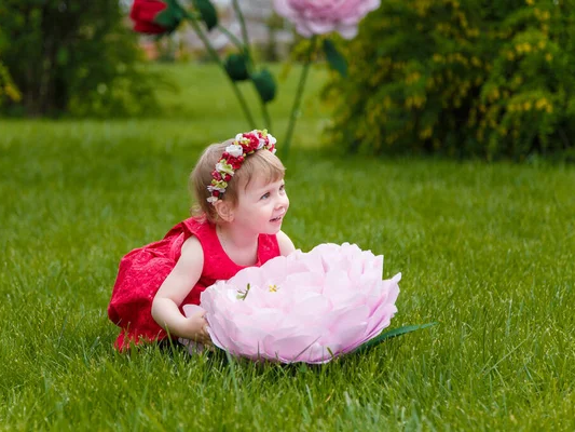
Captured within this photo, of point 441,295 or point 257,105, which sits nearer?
point 441,295

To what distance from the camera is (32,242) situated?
13.0 feet

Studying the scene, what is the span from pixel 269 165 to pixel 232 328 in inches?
19.9

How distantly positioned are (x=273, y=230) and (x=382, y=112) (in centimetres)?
413

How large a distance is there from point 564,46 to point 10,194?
3.68 meters

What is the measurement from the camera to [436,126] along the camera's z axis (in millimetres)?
6559

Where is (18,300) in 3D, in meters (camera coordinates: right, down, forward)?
(-0.95, 0.30, 2.96)

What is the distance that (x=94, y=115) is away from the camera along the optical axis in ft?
40.0

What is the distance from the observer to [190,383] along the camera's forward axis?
206cm

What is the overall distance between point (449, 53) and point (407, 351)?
3947mm

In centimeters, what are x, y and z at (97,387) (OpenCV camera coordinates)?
(-47, 42, 205)

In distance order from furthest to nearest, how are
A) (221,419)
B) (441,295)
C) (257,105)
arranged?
(257,105), (441,295), (221,419)

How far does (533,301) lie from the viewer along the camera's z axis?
2732mm

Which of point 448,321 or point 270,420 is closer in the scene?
point 270,420

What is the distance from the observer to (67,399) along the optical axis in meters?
2.01

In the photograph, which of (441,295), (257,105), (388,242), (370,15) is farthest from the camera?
(257,105)

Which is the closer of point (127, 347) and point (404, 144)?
point (127, 347)

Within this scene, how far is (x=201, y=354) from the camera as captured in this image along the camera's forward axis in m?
2.20

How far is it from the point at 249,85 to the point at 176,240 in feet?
54.2

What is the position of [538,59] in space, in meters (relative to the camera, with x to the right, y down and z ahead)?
(1.65, -1.02, 5.52)

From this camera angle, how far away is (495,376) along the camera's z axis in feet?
6.95

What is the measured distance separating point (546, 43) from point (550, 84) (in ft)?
1.32

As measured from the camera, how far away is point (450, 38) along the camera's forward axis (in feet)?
20.1
